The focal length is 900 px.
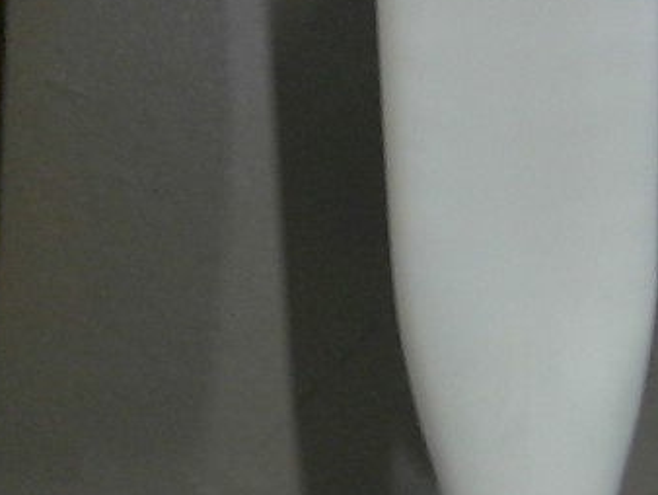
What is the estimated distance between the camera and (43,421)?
0.635 ft

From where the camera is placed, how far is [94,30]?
179mm

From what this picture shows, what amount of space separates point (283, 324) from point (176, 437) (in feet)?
0.107

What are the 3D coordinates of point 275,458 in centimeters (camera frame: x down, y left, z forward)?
(4.5, 1.1, 19.5)

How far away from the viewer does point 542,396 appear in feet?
0.364

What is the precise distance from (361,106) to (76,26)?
2.21 inches

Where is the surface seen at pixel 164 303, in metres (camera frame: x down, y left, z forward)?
(0.011, 0.033, 0.189)

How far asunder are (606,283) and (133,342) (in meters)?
0.111

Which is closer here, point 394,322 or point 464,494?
point 464,494

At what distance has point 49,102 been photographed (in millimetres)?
182

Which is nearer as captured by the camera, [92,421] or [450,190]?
[450,190]

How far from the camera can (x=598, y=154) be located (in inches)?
4.16

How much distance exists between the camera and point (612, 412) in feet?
0.369

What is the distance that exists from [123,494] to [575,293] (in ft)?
0.403

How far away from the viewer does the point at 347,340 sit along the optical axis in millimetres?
189

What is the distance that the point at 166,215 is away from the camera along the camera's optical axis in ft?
0.608

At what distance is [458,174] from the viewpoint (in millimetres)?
108

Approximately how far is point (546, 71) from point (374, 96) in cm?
7.9

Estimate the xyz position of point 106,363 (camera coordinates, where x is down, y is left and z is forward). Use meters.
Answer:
(0.023, 0.045, 0.191)

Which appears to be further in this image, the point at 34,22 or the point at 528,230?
the point at 34,22

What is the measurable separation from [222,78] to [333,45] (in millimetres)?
23
